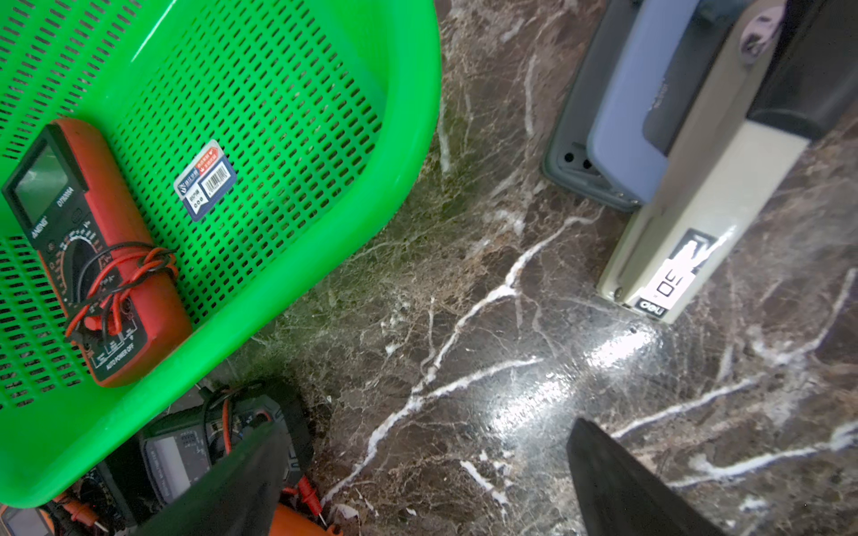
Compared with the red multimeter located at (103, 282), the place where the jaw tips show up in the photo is lower.
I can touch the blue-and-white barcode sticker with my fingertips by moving 6.7 in to the left, 1.6 in up and 6.6 in forward.
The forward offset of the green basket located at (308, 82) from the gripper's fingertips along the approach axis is 6.7 in.
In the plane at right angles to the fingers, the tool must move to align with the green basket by 3.2 in to the left and 4.0 in up.
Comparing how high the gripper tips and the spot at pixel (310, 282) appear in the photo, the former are lower.
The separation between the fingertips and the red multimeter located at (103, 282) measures 10.3 in.
